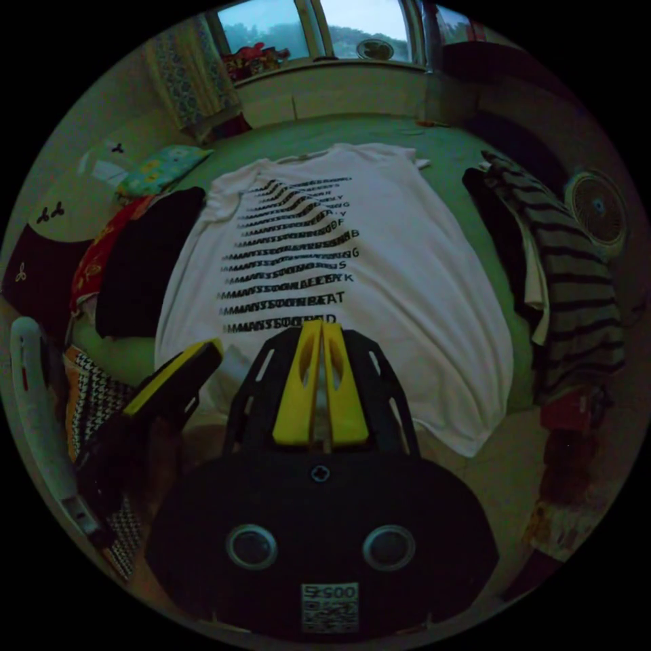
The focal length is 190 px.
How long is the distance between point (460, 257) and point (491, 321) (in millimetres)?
111

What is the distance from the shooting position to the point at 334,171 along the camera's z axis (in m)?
0.394

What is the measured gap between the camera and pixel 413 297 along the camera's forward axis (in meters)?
0.240

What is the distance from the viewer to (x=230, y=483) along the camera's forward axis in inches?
1.60

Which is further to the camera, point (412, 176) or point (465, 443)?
point (412, 176)

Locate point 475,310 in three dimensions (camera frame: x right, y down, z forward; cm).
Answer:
(20.6, -2.9, 21.7)

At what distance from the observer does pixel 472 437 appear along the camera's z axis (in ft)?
0.677

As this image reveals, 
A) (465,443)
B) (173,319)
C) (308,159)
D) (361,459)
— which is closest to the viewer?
(361,459)

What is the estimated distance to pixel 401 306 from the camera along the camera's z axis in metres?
0.239

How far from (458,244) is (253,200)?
471mm

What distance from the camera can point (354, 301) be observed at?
0.255 m

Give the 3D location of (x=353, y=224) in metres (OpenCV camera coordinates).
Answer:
(0.047, -0.187, 0.303)

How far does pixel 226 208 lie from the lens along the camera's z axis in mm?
400

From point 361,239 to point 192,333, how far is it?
13.23 inches

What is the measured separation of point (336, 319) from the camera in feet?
0.836

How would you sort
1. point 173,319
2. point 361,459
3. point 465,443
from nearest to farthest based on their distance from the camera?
1. point 361,459
2. point 465,443
3. point 173,319

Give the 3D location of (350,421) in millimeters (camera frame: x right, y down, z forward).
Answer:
(9, 33, 66)

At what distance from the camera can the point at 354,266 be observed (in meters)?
0.273

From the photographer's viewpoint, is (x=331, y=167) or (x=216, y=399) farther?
(x=331, y=167)

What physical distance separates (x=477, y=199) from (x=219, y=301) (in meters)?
0.594

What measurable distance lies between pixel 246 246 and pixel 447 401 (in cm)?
43.1

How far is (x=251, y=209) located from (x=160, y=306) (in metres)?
0.313
